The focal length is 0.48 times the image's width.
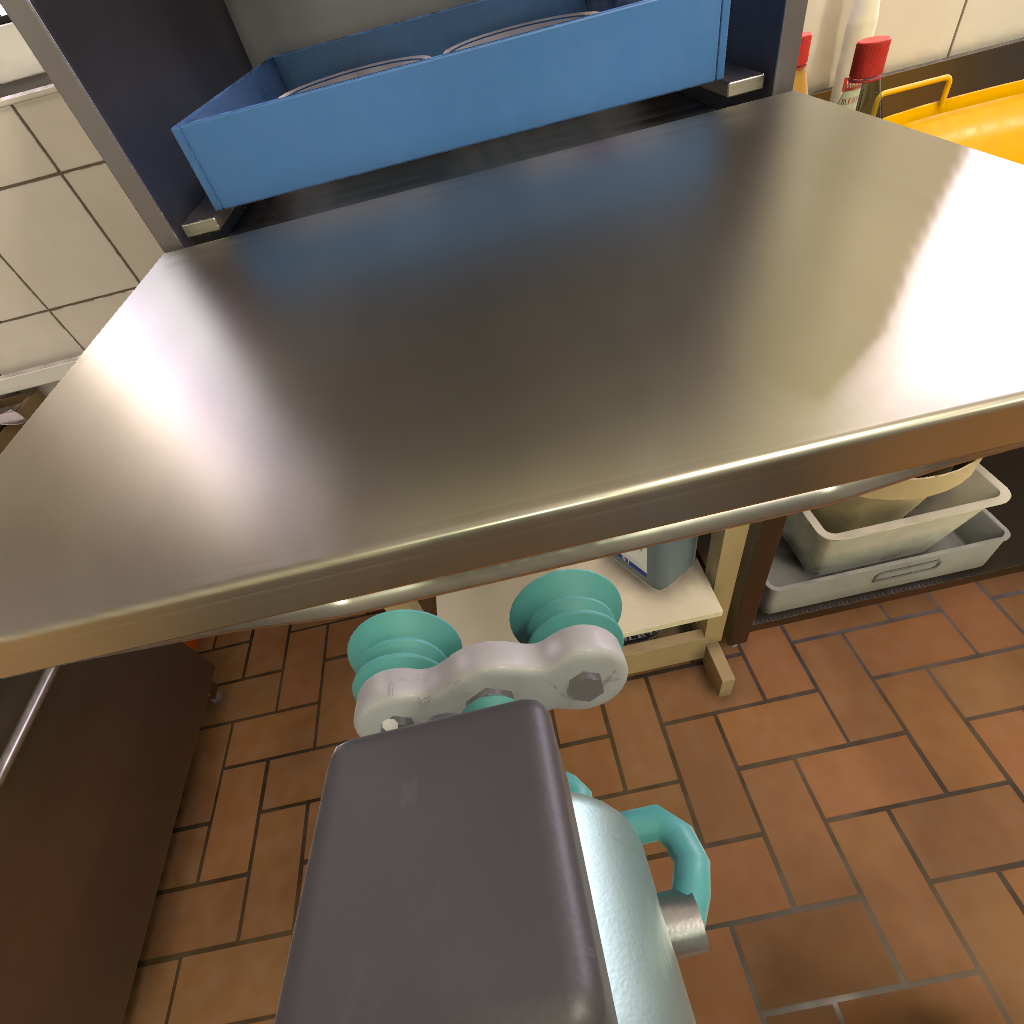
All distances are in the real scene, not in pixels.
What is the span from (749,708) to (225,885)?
4.058 ft

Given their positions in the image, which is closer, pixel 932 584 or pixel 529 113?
pixel 529 113

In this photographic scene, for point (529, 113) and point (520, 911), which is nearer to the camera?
point (520, 911)

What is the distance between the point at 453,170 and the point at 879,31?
2.979 ft

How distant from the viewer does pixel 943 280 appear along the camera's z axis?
23.3cm

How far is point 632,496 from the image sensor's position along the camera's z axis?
0.187 meters

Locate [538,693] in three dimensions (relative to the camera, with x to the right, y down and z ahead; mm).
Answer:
(7, 45, 129)

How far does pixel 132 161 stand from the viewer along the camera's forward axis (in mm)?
440

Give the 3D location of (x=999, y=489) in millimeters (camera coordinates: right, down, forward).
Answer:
(985, -45, 1045)

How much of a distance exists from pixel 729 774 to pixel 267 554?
47.26 inches

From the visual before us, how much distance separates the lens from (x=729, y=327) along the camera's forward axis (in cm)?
24.0

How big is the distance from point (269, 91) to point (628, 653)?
118.6 centimetres

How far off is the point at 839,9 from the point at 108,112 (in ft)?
3.733

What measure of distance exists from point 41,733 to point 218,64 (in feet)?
3.500

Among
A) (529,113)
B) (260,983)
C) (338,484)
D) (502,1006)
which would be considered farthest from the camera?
(260,983)

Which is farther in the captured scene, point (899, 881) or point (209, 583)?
point (899, 881)

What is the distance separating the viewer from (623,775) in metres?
1.144

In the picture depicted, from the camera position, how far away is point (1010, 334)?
202mm

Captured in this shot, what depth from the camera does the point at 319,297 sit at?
1.144 ft

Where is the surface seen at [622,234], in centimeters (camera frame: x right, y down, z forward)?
(7.0, -17.6, 32.7)

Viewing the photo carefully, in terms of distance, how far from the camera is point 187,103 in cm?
56.3

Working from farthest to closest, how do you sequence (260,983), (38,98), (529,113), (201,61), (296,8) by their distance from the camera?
(260,983)
(38,98)
(296,8)
(201,61)
(529,113)

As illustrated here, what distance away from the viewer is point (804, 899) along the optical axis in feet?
3.131
